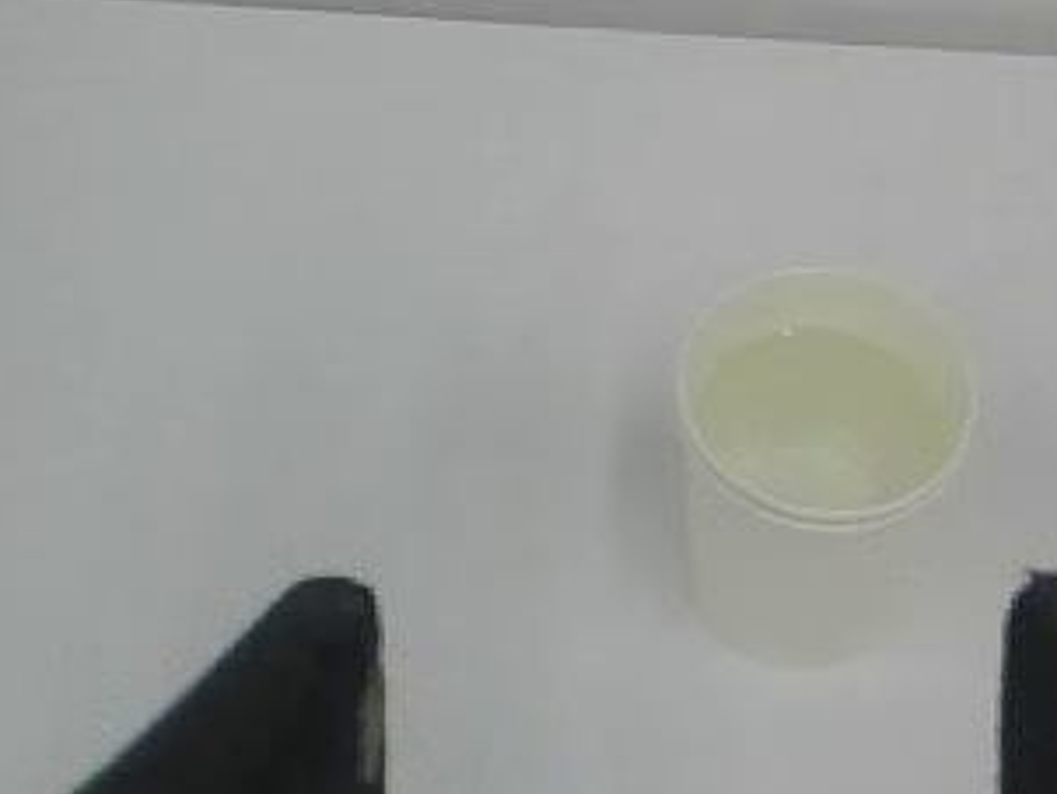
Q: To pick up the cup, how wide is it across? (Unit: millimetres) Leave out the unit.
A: 64
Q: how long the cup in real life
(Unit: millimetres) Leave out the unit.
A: 102
